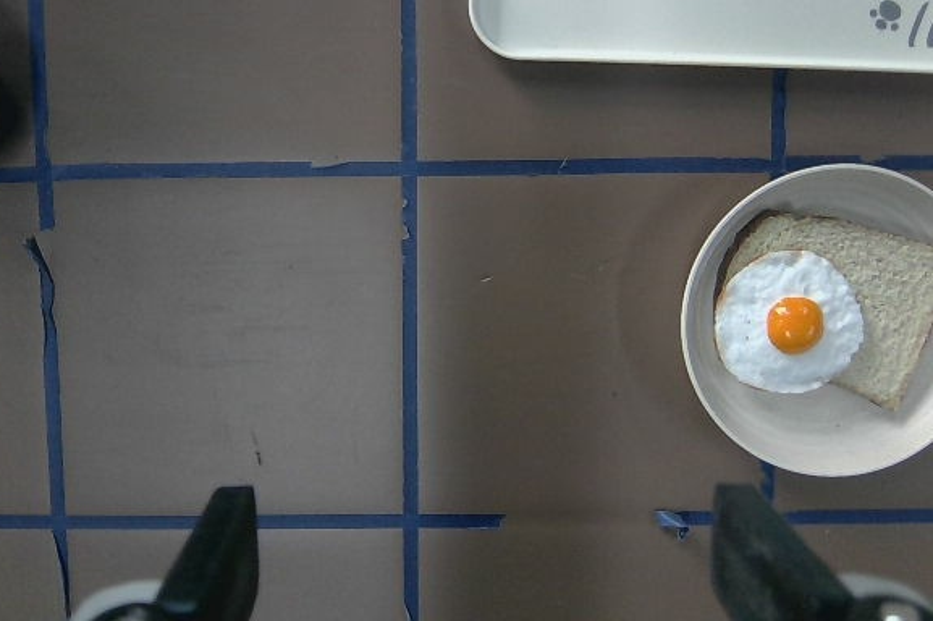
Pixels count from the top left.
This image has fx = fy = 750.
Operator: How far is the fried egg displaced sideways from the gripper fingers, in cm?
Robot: Right by 21.4 centimetres.
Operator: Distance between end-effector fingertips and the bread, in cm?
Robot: 43.0 centimetres.
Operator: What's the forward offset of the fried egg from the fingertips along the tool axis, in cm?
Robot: 30.7 centimetres.
